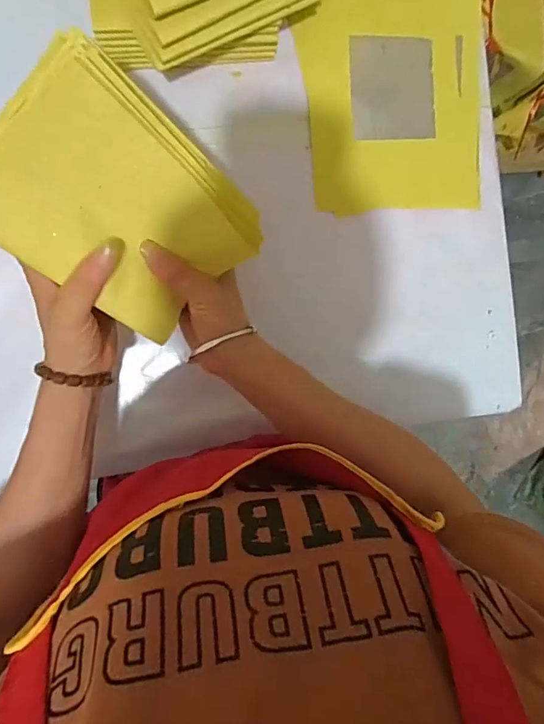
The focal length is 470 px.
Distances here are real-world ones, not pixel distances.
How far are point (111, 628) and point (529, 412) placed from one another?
164.8 cm

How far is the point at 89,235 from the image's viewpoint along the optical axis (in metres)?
0.296

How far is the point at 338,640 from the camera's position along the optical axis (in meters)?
0.190

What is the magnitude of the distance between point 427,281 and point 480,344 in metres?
0.094

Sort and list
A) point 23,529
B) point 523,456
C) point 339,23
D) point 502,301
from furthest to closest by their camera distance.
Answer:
point 523,456
point 502,301
point 339,23
point 23,529

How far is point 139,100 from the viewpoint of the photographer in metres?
0.269

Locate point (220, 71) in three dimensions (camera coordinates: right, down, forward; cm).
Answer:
(-5.1, -28.9, 43.7)

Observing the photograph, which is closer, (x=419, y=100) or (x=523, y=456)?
(x=419, y=100)

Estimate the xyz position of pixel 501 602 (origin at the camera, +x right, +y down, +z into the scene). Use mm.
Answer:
(98, 102, 215)

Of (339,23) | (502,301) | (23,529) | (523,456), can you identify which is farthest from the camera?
(523,456)

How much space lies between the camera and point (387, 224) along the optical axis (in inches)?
18.24

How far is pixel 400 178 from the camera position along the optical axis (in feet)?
1.534

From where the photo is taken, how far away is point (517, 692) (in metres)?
0.178

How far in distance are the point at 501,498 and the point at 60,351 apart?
157.3 cm

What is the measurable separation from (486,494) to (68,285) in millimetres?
1553

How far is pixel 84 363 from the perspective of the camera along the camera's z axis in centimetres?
32.3

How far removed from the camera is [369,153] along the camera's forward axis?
46.0 cm

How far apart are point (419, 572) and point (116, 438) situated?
330 millimetres

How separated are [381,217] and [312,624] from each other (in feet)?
1.237

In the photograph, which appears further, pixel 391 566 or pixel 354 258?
pixel 354 258

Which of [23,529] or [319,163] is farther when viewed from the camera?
[319,163]

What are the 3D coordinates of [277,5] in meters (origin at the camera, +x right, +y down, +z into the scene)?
(0.004, -0.297, 0.362)

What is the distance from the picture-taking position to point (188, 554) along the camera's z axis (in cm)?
21.5
